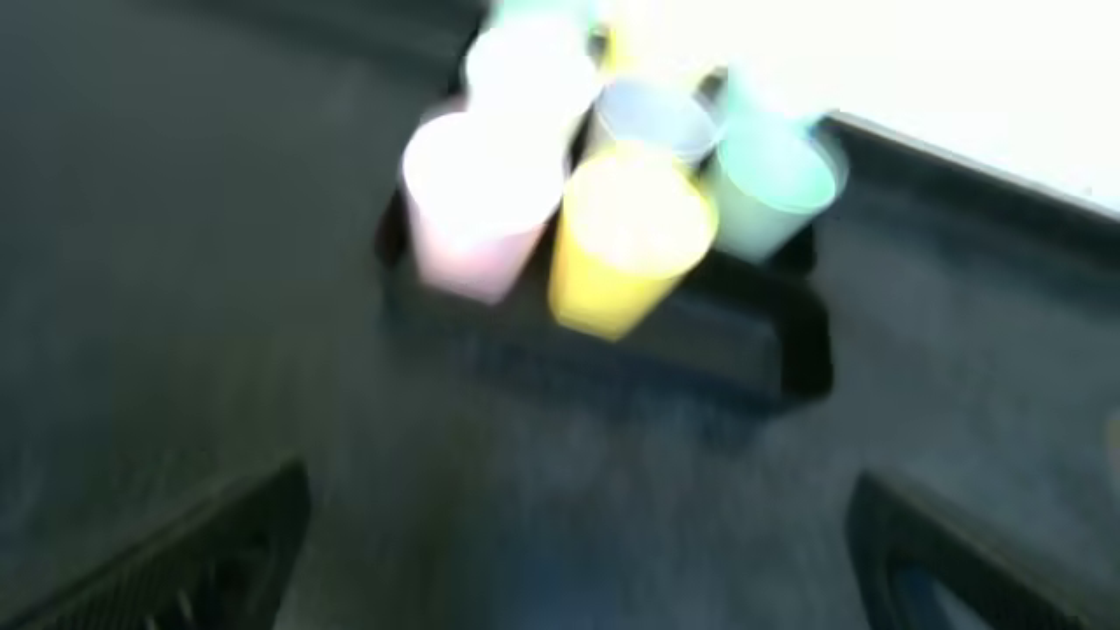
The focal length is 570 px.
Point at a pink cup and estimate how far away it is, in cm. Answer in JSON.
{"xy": [483, 189], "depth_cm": 29.8}
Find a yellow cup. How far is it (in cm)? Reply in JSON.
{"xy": [639, 221], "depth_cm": 29.8}
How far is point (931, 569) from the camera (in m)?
0.076
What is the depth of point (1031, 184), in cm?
45.0
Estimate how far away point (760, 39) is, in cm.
40.6
